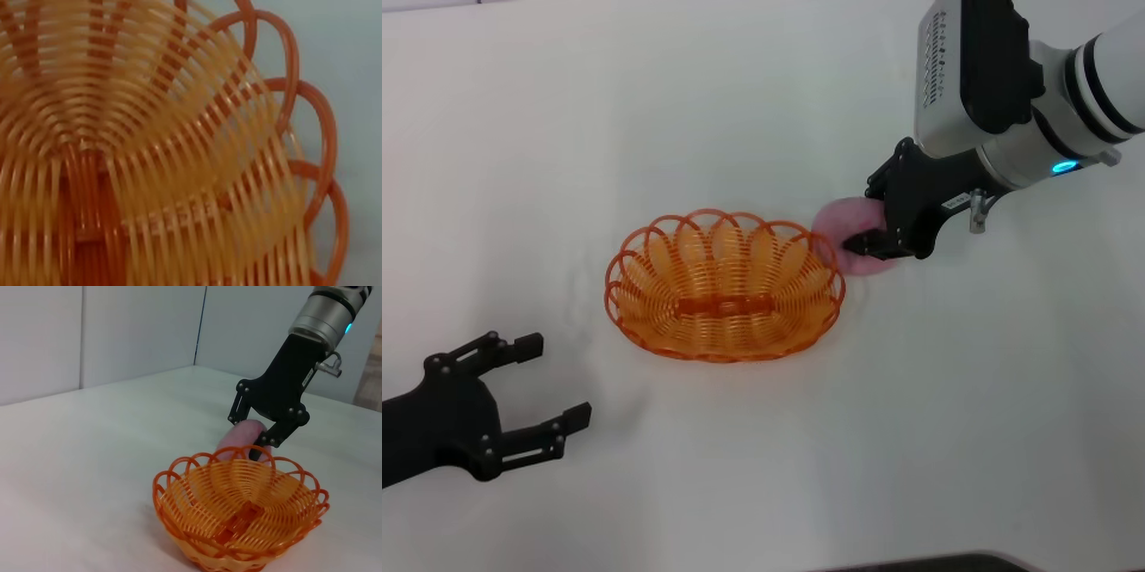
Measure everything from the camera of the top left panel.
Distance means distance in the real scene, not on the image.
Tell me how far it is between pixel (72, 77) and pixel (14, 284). 69 millimetres
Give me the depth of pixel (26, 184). 246 millimetres
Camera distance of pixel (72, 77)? 264 millimetres
